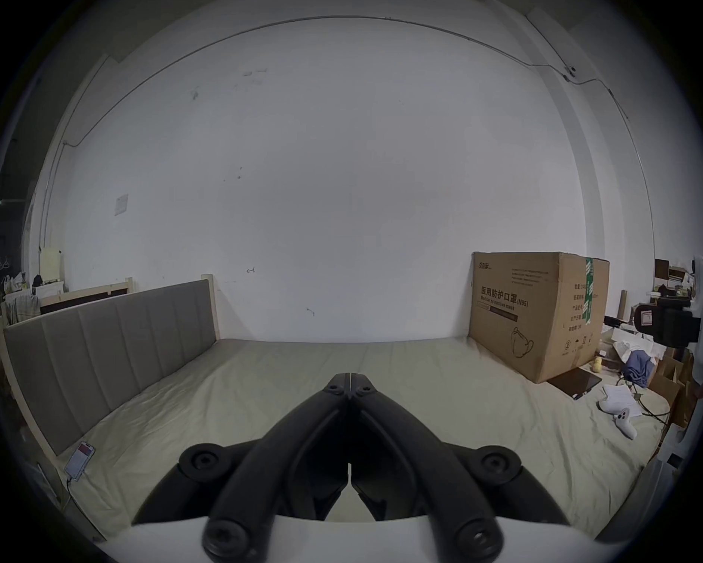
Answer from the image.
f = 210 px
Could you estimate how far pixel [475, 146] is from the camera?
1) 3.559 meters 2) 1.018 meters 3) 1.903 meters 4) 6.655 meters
2)
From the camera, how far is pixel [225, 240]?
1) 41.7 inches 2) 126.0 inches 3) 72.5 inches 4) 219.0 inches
1)
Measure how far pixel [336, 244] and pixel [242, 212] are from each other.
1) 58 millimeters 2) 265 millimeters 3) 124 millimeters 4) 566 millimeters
4)
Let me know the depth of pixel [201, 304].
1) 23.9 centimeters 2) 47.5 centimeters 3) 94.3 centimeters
3)
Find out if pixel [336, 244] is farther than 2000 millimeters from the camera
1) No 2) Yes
1)
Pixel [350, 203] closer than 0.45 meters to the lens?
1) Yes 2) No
2)
